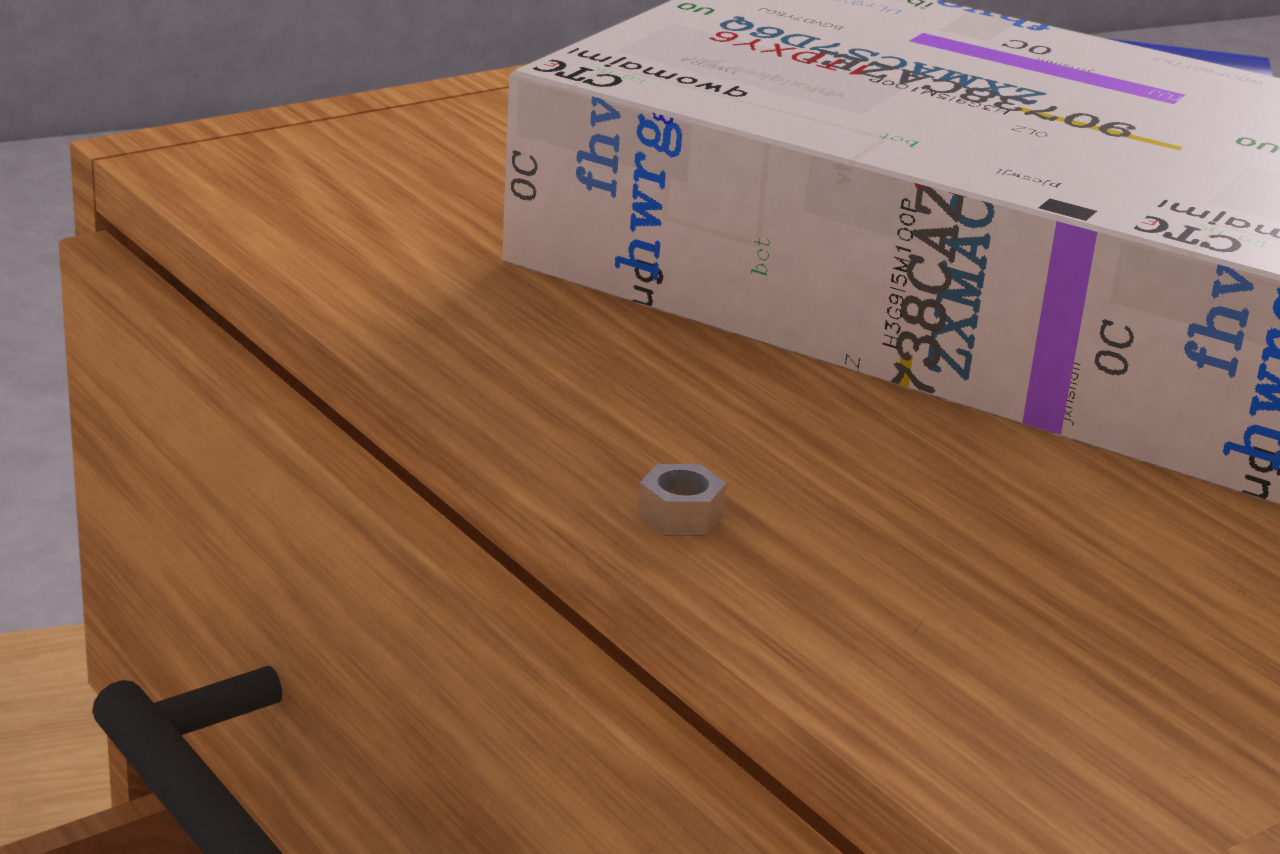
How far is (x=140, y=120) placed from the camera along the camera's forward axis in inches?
158.07

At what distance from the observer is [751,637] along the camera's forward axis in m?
0.337

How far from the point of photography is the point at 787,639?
1.107 feet

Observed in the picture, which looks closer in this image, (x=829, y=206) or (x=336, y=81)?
(x=829, y=206)

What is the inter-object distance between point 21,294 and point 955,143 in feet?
10.259

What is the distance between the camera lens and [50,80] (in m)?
3.904

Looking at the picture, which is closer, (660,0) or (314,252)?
(314,252)

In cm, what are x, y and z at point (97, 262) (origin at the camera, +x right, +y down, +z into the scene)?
(-12.0, -3.7, 47.8)

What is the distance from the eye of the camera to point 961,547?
1.200 ft

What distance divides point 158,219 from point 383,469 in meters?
0.101

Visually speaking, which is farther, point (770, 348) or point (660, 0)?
point (660, 0)

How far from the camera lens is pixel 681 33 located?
465mm

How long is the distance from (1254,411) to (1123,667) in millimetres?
68

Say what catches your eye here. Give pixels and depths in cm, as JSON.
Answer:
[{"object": "nut", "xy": [681, 499], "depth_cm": 36.0}]

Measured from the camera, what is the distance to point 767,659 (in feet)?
1.090

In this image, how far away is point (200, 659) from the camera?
478 mm

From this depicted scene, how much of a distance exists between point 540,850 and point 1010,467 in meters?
0.109

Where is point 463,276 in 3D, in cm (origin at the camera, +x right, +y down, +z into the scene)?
(-3.7, -3.1, 45.0)
